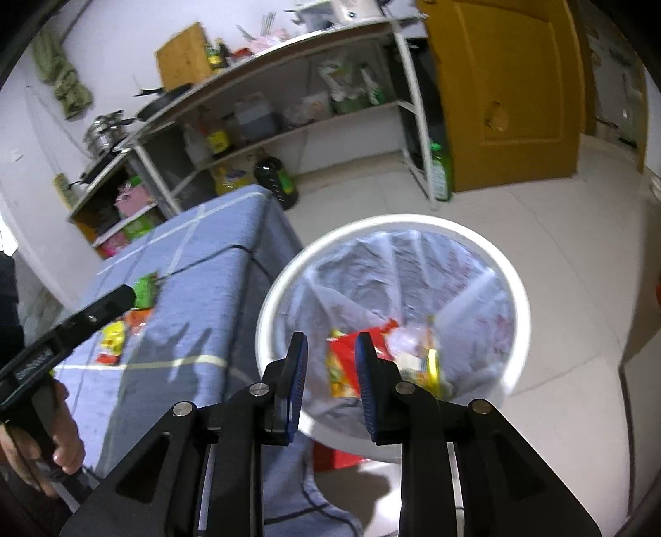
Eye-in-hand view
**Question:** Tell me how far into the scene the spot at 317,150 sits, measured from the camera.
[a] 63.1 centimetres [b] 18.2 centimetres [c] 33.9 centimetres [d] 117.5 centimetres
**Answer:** d

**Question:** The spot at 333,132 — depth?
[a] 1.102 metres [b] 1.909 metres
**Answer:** a

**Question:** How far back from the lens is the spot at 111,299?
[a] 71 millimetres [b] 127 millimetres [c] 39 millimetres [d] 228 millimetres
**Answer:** b

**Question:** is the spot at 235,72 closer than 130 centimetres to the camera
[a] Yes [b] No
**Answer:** a

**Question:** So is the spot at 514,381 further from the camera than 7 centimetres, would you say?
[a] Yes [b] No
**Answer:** a

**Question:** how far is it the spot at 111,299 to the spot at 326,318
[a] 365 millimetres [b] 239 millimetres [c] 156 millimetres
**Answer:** b

